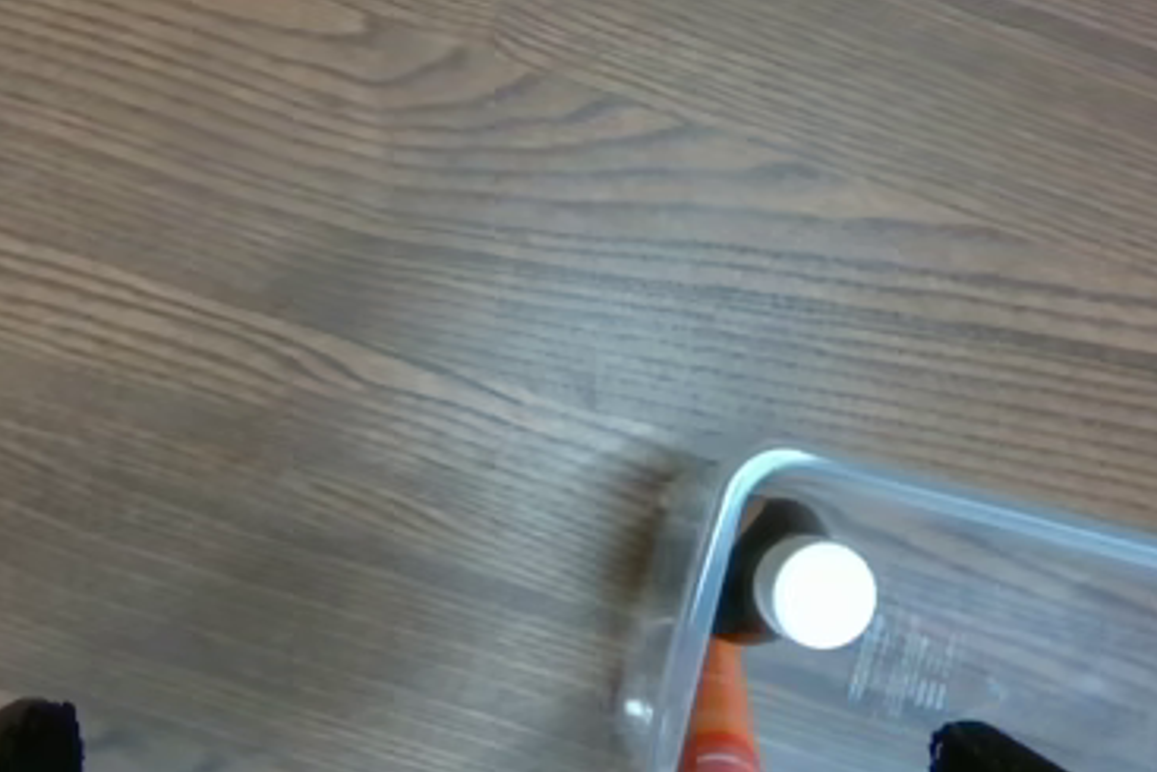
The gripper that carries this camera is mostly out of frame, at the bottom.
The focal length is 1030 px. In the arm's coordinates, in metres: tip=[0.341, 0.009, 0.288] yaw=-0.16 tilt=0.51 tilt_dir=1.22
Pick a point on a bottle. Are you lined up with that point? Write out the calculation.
Bottle: at (799, 593)
Where the gripper would land: (412, 517)
Offset right in the image ≈ 0.104 m
Offset up in the image ≈ -0.012 m
Image right, in the arm's axes = (cos(yaw), sin(yaw)) = (cos(-0.16), sin(-0.16)) = (0.987, -0.159)
Image up, in the arm's axes = (-sin(yaw), cos(yaw)) = (0.159, 0.987)
Move = offset right × image right + offset up × image up = 0.104 × (0.987, -0.159) + (-0.012) × (0.159, 0.987) = (0.101, -0.028) m
Goal = tip + move = (0.341, 0.009) + (0.101, -0.028) = (0.442, -0.019) m
Length of the move = √(0.101² + (-0.028)²) = 0.105 m
Lined up (within 0.02 m)? 0.105 ≥ 0.02, so no
